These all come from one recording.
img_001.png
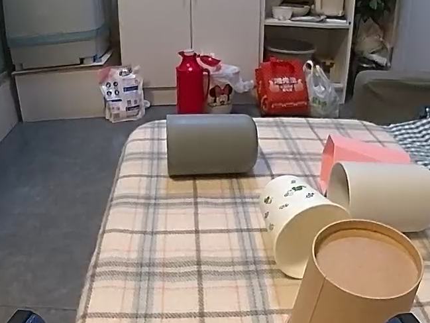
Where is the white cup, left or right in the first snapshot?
right

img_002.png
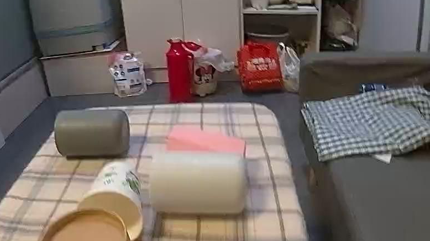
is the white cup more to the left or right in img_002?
left

